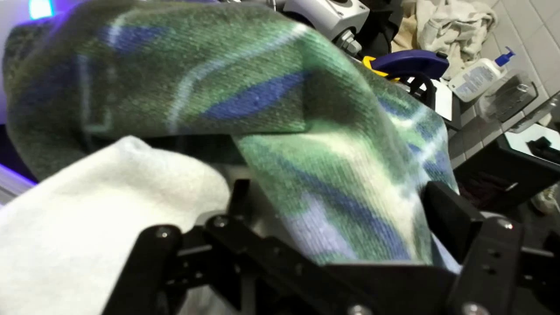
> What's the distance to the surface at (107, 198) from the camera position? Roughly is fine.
13 cm.
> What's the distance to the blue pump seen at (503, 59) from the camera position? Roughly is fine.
108 cm.
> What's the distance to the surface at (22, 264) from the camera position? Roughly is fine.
11 cm.
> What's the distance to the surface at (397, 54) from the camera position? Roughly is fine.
32 cm.
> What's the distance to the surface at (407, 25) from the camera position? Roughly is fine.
129 cm.
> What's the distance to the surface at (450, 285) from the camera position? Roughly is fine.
9 cm.
